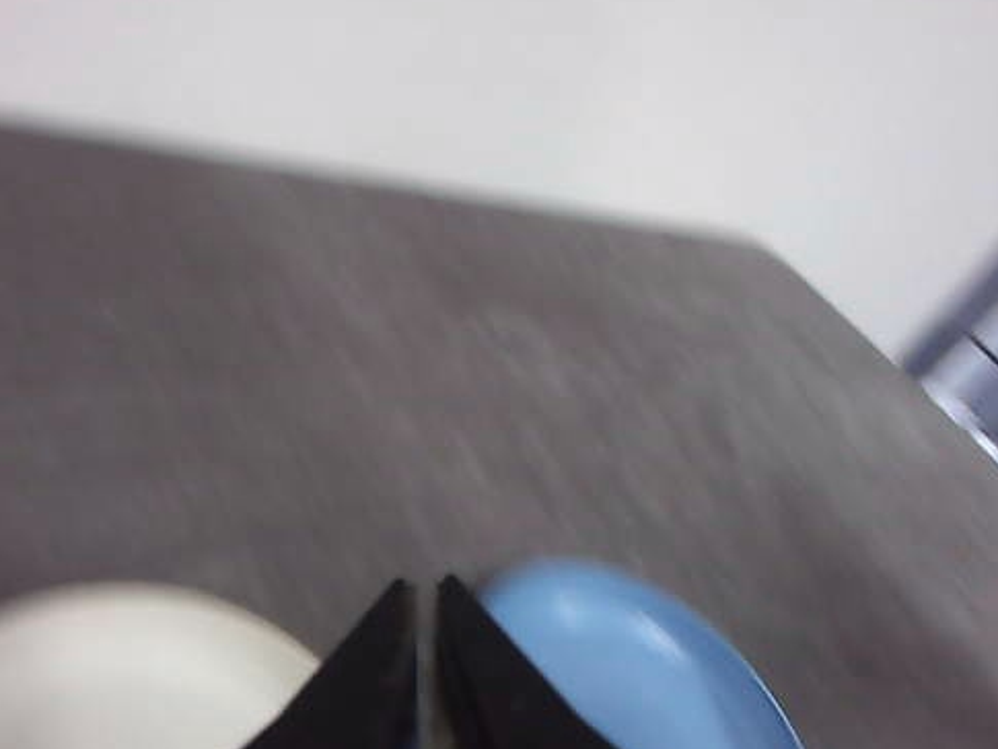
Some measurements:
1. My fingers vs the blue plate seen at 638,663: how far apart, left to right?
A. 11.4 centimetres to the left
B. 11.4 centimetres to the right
B
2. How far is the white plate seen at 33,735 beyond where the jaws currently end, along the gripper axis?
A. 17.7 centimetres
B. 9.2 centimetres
A
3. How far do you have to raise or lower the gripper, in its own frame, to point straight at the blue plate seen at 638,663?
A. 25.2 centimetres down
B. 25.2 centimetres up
A
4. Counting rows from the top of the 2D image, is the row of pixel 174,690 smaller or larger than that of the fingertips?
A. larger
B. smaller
A
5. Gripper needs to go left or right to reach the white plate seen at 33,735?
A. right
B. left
B
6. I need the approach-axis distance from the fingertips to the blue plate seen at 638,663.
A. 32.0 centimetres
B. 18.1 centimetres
A
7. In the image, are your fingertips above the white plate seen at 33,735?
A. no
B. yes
B
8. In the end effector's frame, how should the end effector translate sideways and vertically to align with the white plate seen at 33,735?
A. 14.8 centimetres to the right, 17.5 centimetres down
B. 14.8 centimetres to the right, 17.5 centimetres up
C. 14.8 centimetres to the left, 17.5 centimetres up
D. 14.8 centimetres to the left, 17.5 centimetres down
D
